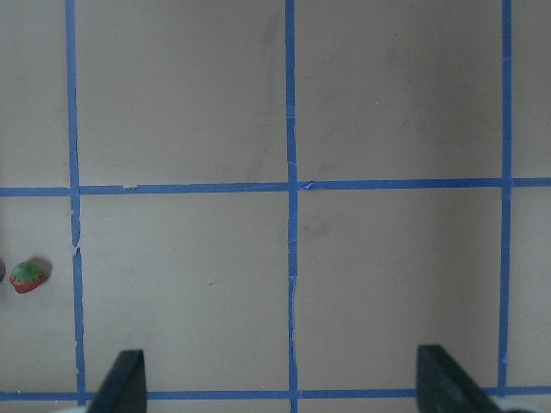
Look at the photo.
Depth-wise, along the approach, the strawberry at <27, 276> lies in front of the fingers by 0.314 metres.
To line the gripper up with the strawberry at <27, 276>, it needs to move 0.249 metres to the left.
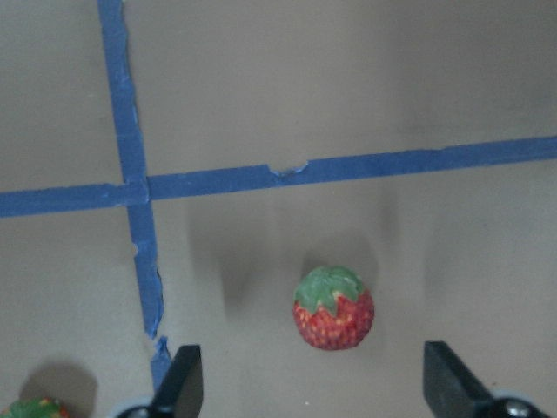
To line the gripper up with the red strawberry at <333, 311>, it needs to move 0.008 metres to the right.
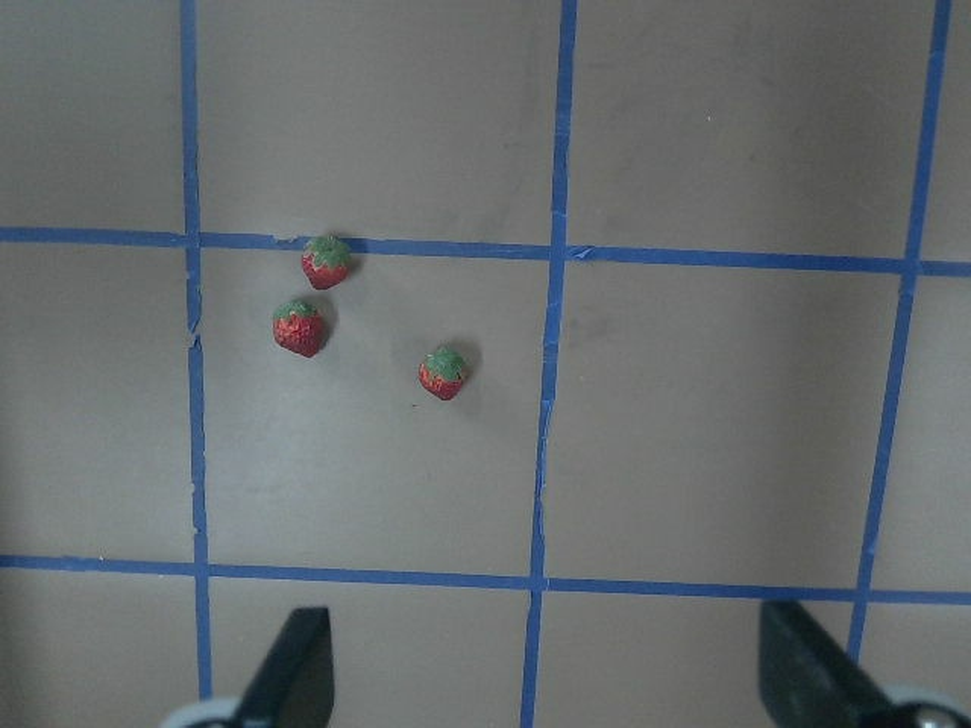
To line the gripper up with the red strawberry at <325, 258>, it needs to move 0.118 metres to the left.
